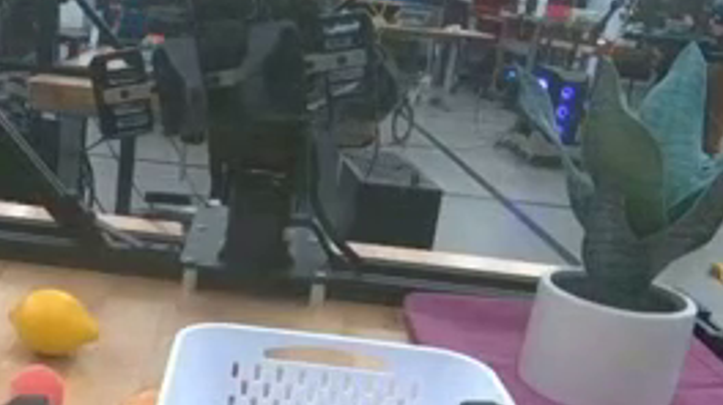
Prompt: What's the straight distance from point (335,67) over to point (669,233) (inches)? Digits only.
Response: 9.3

Prompt: What distance separates point (113,247) from the camera (inches)? Digits only.
Response: 29.8

Prompt: What's the distance from my viewpoint to point (335,67) (inches)? Digits only.
Response: 23.7

Prompt: Depth of point (688,395) from the viewer (inches)? Digits only.
Response: 26.1

Prompt: Which of point (338,307) and point (669,233) is at the front, depth-wise?
Response: point (669,233)

Prompt: how far apart point (447,53) and point (376,220)
Give it in inches. Digits only.
Response: 86.1

Prompt: Which would the camera see as farther away: point (376,220) or point (447,53)?
Response: point (447,53)

Prompt: Could you tell me how far apart point (688,395) and point (113,247) really are (inches)? Digits only.
Response: 17.9

